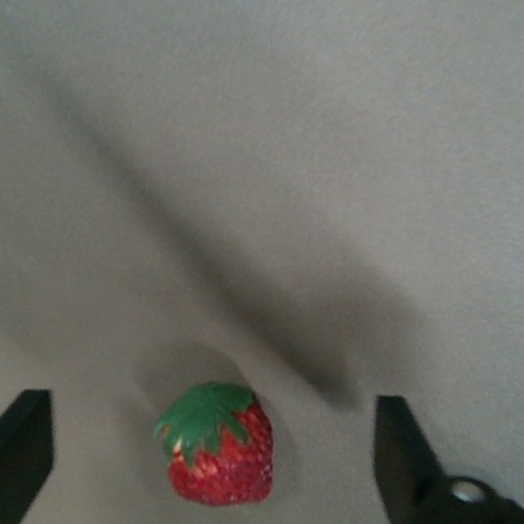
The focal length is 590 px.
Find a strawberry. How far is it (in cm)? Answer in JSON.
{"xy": [214, 431], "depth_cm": 15.9}
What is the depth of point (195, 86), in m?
0.162
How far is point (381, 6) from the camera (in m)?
0.151
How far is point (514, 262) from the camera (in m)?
0.153
